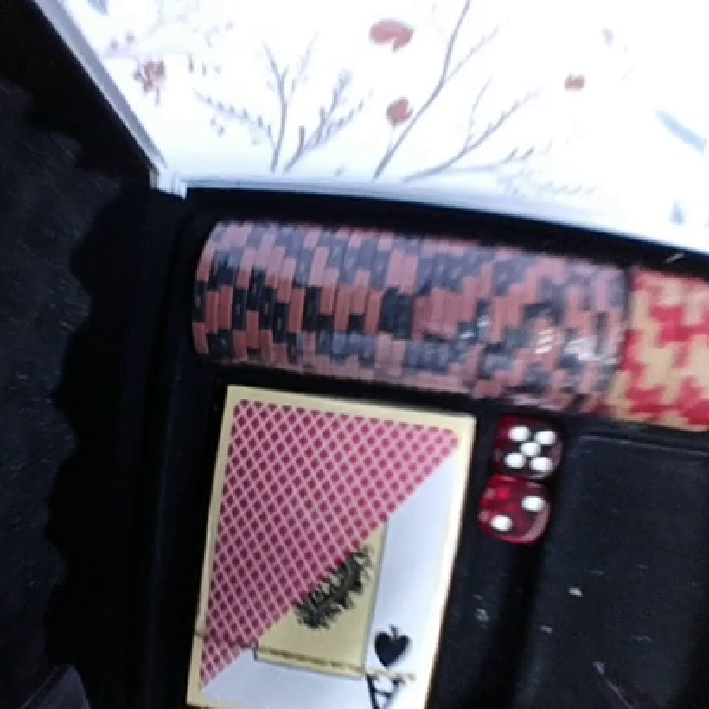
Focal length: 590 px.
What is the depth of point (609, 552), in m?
0.157
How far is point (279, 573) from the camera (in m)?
0.149
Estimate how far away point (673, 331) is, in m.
0.119
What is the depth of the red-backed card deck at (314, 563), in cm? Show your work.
Physical size ≈ 6.4 cm
Edges: (207, 548), (448, 583)
Size in the image = sqrt((448 - 207)^2 + (583 - 548)^2) = 244 px
Depth = focal length * physical size / size in the image = 590 * 6.4 / 244 = 15.5 cm
